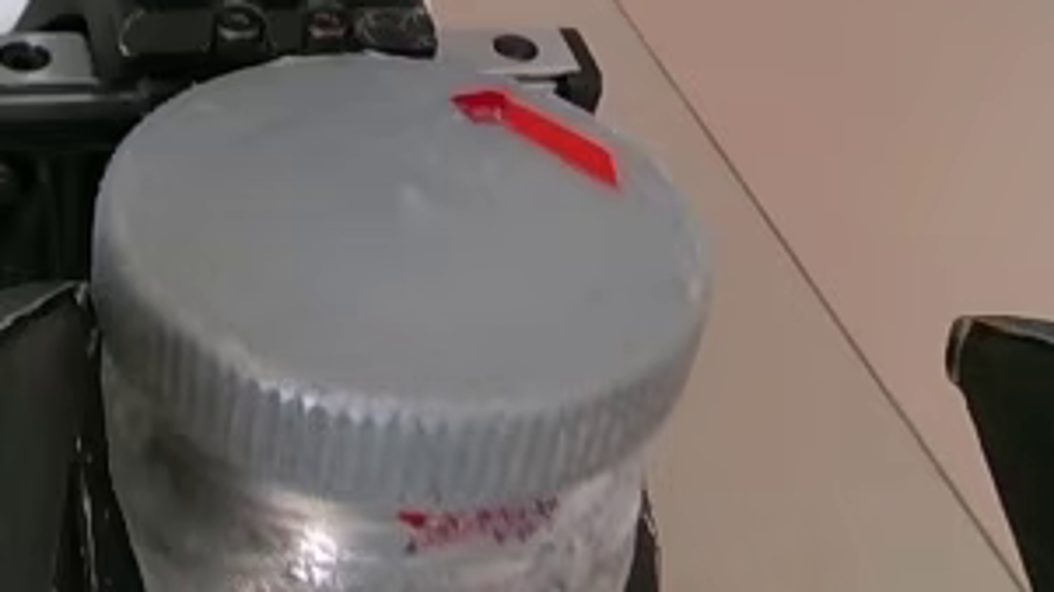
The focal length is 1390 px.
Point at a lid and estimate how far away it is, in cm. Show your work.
Pixel: (397, 278)
Edge pixels: (96, 281), (705, 281)
Span in pixels = 705 - 96 = 609 px
Real span ≈ 4.6 cm
Depth = focal length × real span / span in pixels = 1390 × 4.6 / 609 = 10.5 cm
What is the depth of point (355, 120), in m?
0.12
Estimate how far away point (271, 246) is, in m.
0.10
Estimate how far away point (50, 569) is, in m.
0.09
